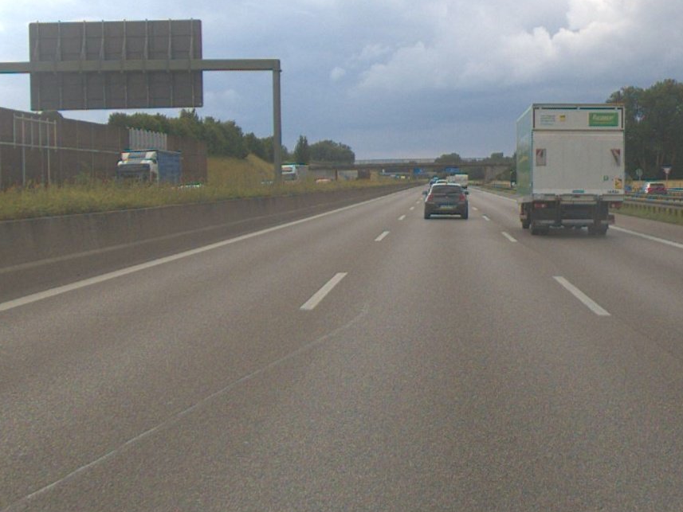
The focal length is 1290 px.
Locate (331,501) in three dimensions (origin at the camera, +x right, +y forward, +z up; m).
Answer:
(-0.04, 6.20, -1.10)

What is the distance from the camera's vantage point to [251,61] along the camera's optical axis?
65.5 meters

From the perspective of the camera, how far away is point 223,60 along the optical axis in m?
65.6

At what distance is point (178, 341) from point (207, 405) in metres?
3.59

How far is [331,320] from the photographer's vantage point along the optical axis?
46.1 ft

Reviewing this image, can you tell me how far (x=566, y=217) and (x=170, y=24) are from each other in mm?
37432

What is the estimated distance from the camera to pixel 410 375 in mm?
10033

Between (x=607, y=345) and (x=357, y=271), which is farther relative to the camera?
(x=357, y=271)

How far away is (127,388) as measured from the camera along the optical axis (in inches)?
388

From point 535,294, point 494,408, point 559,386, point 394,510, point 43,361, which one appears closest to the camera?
point 394,510

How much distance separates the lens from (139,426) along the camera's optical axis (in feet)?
26.7

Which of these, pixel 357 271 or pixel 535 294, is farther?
pixel 357 271

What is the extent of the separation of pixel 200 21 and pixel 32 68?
867 centimetres

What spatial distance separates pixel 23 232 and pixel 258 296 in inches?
166

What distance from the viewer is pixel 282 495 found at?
6352 millimetres

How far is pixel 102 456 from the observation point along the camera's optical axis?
290 inches

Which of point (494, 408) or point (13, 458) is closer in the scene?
point (13, 458)

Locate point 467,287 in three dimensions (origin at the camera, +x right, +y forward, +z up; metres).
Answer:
(1.79, 18.26, -0.43)

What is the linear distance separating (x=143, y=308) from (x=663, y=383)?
24.9 ft

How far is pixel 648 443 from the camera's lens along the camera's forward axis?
24.4 ft

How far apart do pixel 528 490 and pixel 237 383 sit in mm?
3846

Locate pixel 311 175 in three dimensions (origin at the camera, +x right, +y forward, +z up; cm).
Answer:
(-167, 7183, 427)

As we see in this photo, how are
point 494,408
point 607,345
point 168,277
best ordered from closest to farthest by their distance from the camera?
point 494,408 < point 607,345 < point 168,277
